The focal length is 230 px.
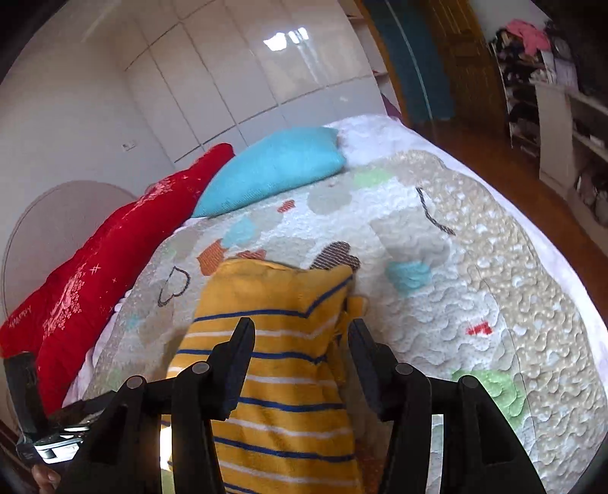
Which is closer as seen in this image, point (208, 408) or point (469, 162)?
point (208, 408)

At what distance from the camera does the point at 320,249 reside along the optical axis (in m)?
0.355

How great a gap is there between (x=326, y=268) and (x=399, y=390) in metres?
0.256

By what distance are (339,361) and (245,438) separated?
4.12 inches

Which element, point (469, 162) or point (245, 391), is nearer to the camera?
point (245, 391)

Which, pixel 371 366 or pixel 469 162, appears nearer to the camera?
pixel 371 366

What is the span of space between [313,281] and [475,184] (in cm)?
30.0

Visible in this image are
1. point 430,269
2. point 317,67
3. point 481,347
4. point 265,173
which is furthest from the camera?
point 317,67

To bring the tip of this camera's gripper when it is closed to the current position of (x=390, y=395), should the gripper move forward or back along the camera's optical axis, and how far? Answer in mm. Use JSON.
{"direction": "back", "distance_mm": 65}

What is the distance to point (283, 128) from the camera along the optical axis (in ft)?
5.908

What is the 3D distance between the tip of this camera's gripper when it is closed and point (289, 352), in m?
0.057

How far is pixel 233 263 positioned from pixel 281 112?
1870 mm

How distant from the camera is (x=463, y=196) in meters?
0.275

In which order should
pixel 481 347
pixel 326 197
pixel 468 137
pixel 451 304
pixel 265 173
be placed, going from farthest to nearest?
pixel 468 137
pixel 265 173
pixel 326 197
pixel 451 304
pixel 481 347

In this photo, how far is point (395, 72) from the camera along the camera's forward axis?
1807 millimetres

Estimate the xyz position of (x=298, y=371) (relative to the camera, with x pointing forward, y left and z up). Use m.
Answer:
(0.161, 0.001, -0.082)

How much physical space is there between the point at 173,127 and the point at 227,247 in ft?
6.947

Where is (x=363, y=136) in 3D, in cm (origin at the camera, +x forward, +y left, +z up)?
(74.0, -22.9, 45.5)

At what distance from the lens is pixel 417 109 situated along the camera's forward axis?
87.00 inches

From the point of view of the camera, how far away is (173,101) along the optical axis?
5.186 feet

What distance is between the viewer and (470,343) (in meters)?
0.159

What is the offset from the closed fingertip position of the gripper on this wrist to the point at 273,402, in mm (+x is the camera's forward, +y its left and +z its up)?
(29, 22, -74)

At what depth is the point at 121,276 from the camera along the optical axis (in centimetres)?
56.0

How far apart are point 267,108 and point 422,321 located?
204.5 centimetres

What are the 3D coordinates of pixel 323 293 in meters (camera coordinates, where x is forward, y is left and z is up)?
(0.212, -0.022, -0.030)

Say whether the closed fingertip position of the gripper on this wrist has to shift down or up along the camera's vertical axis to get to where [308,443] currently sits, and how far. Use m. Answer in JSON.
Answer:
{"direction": "down", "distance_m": 0.093}

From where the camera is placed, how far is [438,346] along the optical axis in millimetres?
174
